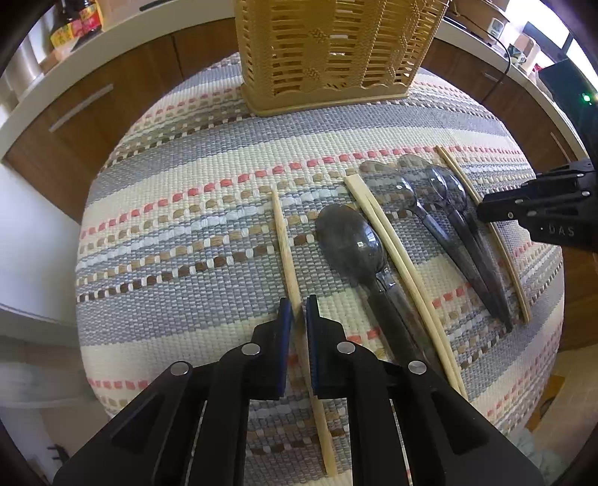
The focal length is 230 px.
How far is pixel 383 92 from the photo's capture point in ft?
0.619

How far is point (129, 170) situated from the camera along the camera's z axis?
0.509 feet

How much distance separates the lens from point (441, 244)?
0.149 meters

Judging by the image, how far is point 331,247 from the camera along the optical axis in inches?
5.49

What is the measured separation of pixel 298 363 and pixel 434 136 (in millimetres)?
241

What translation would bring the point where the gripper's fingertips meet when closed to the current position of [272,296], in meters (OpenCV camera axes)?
(-0.015, -0.006, 0.002)

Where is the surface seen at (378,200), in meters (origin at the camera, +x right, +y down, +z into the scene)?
(0.057, -0.034, 0.156)

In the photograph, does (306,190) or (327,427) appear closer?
(327,427)

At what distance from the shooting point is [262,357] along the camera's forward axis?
7.5 cm

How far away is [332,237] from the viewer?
14.0cm

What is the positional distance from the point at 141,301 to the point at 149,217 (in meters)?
0.062

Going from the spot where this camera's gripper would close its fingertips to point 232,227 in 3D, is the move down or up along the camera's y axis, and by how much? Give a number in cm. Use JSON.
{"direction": "up", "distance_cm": 4.8}

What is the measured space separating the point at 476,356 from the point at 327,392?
145mm

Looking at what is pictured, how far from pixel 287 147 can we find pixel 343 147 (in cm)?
4.5

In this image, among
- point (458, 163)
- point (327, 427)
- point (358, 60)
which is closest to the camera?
point (327, 427)

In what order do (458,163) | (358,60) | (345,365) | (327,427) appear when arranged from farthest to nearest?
(458,163)
(358,60)
(327,427)
(345,365)

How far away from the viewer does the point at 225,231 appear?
0.468 feet

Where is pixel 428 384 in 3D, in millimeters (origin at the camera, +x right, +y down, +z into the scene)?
(41, 43, 54)

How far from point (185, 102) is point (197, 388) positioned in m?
0.250

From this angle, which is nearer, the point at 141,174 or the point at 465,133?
the point at 141,174

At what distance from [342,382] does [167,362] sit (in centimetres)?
11.2

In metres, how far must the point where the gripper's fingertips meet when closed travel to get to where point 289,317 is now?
0.024

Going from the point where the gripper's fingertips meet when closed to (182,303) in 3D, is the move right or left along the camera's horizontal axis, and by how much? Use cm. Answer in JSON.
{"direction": "left", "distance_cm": 7.2}

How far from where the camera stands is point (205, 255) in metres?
0.137

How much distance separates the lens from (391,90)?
0.188 m

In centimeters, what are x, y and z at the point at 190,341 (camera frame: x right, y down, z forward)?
(-6.6, 5.6, 12.0)

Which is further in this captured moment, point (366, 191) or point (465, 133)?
point (465, 133)
